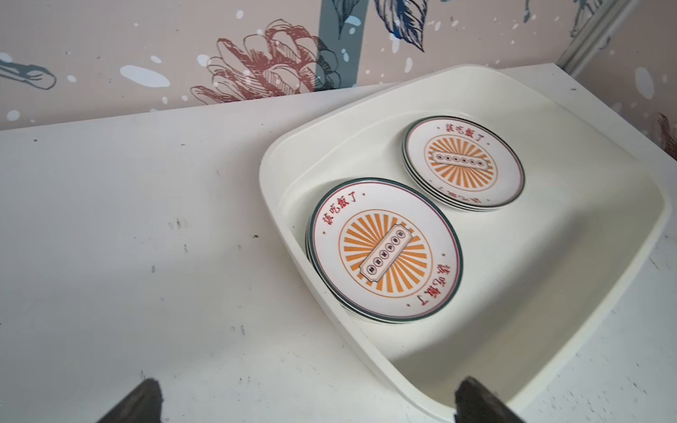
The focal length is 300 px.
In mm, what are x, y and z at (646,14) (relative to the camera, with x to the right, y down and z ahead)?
(610, -368, 683)

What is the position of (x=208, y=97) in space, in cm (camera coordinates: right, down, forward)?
(-22.2, -18.2, 49.9)

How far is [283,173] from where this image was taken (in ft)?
1.221

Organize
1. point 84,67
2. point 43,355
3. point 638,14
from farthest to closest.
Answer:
point 638,14 → point 84,67 → point 43,355

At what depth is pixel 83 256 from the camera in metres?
0.314

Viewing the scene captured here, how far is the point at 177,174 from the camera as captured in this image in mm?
402

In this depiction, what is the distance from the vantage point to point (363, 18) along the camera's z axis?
1.717 feet

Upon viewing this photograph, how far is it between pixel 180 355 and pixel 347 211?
240mm

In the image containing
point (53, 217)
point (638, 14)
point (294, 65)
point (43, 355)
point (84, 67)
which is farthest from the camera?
point (638, 14)

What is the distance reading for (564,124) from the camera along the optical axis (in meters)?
0.486

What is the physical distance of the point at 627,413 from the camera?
345mm

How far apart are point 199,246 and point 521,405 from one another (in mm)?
337

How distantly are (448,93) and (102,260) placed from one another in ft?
1.786

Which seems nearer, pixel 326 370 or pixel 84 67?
pixel 326 370

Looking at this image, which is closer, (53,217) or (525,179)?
(53,217)

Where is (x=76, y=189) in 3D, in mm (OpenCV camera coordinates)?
(-340, -26, 359)

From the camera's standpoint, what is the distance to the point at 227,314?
31.2 centimetres

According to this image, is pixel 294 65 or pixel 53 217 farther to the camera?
pixel 294 65

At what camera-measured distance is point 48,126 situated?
1.326ft

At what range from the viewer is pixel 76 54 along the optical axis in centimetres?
37.6

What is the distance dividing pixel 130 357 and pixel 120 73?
37.3 cm

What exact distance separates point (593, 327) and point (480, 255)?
5.67 inches
